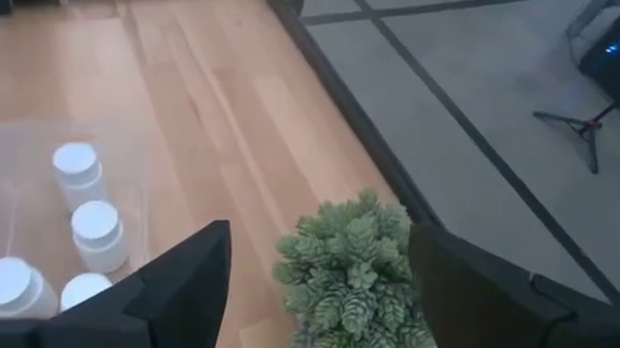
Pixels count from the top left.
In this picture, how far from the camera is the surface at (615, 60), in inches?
94.9 in
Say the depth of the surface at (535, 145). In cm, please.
203.3 cm
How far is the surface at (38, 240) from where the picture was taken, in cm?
36.5 cm
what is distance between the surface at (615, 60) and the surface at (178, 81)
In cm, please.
271.9 cm
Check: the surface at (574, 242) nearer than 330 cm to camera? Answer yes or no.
yes
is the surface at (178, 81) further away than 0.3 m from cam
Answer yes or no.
yes
